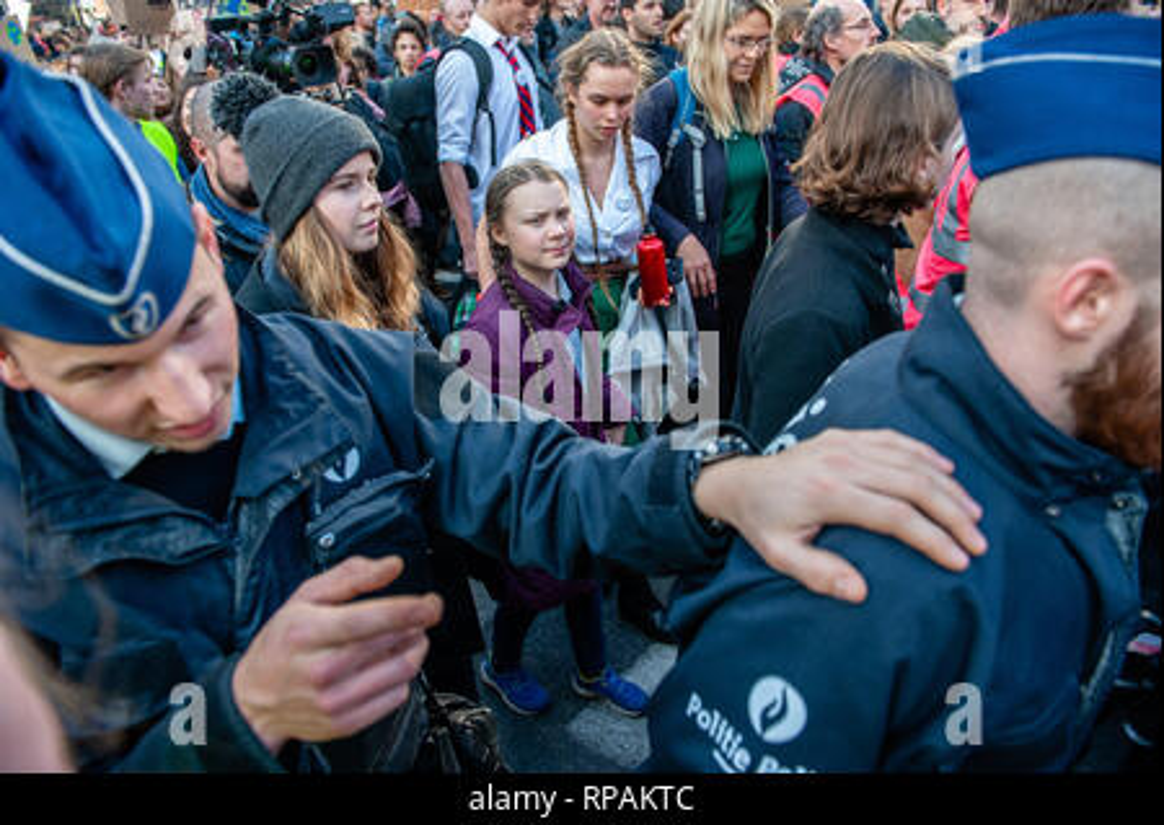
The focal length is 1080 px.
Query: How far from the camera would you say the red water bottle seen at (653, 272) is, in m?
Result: Somewhere near 2.769 m.
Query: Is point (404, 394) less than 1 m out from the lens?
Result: no
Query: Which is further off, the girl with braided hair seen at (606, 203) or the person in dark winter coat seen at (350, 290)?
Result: The girl with braided hair is the farther one.
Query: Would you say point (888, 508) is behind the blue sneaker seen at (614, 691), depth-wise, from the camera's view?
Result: no
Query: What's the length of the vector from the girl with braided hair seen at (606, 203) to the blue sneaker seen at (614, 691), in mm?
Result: Around 1263 mm, point to point.
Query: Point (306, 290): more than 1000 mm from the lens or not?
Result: yes
